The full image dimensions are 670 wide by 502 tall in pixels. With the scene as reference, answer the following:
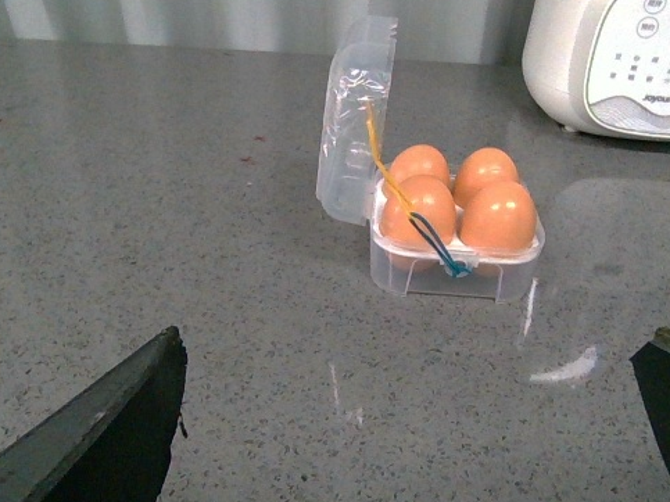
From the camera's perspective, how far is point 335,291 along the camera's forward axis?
0.328m

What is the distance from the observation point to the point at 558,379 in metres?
0.273

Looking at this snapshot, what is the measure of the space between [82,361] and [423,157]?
223 millimetres

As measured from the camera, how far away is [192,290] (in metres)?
0.327

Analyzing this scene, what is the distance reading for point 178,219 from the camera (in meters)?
0.391

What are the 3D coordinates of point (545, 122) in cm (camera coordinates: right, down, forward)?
(22.4, -13.6, 57.2)

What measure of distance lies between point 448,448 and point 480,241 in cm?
12.0

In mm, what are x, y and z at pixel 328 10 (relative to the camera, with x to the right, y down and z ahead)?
(-9, -316, 715)

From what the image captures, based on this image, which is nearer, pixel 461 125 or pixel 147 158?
pixel 147 158

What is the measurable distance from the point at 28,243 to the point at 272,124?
0.846 ft

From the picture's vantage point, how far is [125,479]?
8.1 centimetres

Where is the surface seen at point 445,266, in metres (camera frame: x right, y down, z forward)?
(0.062, 0.009, 0.307)

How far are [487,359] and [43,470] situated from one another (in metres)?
0.246

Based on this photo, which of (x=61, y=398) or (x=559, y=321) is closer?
(x=61, y=398)

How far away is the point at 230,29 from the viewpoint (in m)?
0.742

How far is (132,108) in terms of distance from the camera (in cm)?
57.3

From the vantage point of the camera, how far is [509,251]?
1.011ft

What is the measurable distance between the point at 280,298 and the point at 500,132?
1.093 ft

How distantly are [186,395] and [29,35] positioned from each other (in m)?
0.728

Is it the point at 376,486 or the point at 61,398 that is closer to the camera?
the point at 376,486

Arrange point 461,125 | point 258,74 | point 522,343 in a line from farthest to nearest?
point 258,74 > point 461,125 > point 522,343

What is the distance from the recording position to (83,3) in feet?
2.439

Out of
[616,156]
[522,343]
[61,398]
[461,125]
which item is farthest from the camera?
[461,125]
